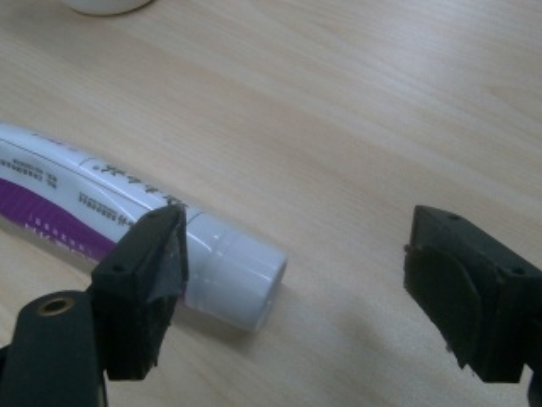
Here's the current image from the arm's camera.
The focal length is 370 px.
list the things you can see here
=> a white and purple tube, black gripper fingers, a wooden surface, part of a white object
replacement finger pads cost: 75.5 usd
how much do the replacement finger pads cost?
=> 75.5 usd
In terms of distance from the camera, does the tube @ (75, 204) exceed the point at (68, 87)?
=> Nope
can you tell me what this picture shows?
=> a white and purple tube with a white cap lies on a light wooden surface, with two black gripper fingers in front and the edge of something white at the top.
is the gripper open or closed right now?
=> it's open
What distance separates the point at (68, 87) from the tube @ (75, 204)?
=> Around 9.5 centimeters
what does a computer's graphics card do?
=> it handles the work of drawing images and video for the screen.
